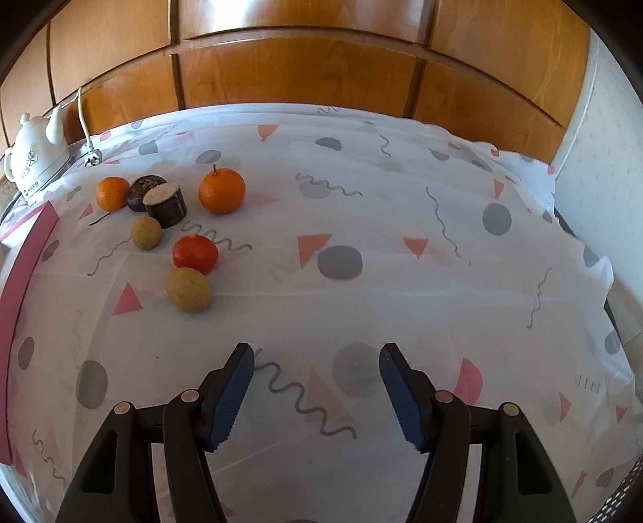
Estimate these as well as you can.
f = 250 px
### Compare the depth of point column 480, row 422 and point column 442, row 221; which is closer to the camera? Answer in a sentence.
It's point column 480, row 422.

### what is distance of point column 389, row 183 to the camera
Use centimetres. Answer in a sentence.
I'd say 21.9 centimeters.

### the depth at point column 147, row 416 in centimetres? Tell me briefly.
Roughly 6.5 centimeters.

